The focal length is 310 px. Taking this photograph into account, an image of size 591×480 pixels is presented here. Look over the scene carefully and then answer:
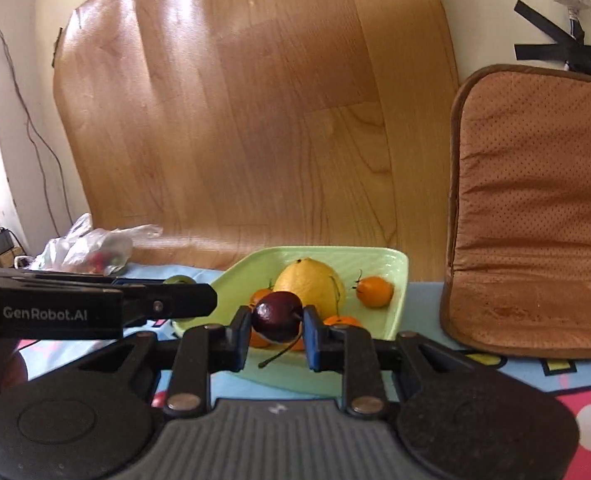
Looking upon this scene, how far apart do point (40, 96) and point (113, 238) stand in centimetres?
52.9

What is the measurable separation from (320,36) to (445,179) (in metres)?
0.203

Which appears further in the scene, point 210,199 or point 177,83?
point 210,199

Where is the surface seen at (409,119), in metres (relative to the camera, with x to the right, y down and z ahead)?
(0.122, -0.127, 0.297)

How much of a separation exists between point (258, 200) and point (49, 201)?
0.646 metres

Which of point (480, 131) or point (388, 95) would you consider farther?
point (388, 95)

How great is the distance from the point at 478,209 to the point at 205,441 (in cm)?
33.4

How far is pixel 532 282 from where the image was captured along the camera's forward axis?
251 millimetres

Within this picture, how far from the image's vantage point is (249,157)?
0.390m

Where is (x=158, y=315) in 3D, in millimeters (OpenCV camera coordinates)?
(-62, 35, 130)

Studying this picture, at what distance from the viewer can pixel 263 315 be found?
13.8cm

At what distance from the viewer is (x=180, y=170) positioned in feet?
1.485

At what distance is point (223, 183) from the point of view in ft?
1.408

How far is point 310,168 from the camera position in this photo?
14.64 inches

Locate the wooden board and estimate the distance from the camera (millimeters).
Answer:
[241, 118], 363 millimeters

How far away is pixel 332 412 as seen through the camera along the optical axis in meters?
0.052

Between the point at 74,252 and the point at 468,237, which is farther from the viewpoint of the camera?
the point at 74,252

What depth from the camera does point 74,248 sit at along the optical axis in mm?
437
